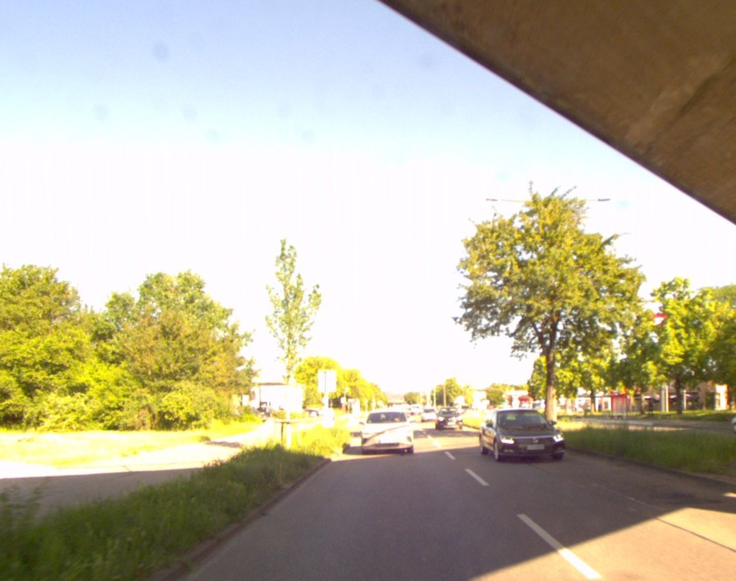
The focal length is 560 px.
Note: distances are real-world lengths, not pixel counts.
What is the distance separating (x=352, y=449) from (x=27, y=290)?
98.3 ft

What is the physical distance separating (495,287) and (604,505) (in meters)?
17.1

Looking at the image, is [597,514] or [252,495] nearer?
[597,514]

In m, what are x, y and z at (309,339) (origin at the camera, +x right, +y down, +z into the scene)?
(-1.90, 1.66, 18.57)

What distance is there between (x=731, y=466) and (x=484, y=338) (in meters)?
16.6

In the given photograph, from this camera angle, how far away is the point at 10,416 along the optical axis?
117ft

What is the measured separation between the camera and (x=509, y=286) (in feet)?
83.6

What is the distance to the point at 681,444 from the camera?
1337 centimetres

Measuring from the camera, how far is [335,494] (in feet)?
34.9

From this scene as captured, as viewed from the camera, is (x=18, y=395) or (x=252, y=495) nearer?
(x=252, y=495)

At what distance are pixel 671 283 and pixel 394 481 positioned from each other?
50050 millimetres

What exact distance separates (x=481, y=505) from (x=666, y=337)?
46950 mm

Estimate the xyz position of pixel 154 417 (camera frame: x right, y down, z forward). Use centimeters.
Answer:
(-1276, 771, 3326)

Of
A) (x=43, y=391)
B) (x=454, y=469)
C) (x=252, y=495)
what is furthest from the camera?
(x=43, y=391)

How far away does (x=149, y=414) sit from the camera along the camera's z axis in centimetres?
3297

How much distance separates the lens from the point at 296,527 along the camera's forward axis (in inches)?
303

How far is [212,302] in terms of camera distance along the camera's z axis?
157 feet

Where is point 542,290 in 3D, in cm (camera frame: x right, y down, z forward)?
(725, 8, 2312)

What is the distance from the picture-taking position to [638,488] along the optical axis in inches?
380

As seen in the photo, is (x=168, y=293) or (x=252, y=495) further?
(x=168, y=293)

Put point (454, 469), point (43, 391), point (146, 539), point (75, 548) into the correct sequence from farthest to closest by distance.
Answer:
point (43, 391) > point (454, 469) > point (146, 539) > point (75, 548)

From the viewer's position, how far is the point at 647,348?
52696mm

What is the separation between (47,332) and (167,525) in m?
40.2
